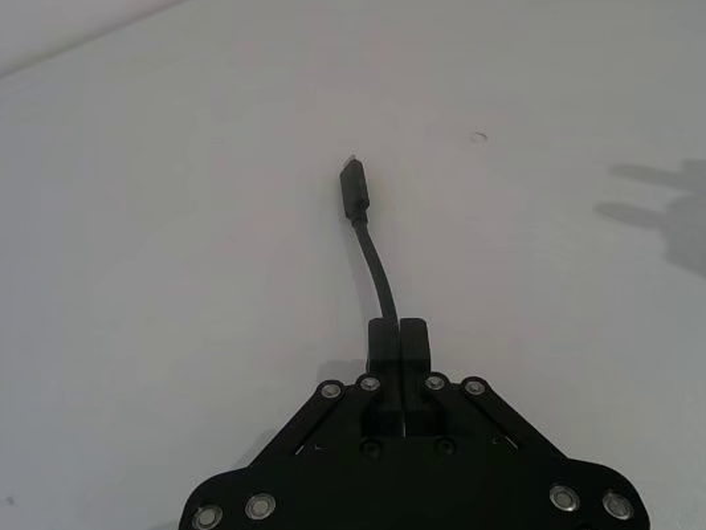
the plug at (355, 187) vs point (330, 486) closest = point (330, 486)
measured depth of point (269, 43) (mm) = 362
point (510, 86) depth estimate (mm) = 300
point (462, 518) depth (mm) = 97
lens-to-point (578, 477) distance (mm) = 105
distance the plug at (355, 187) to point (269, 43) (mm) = 187
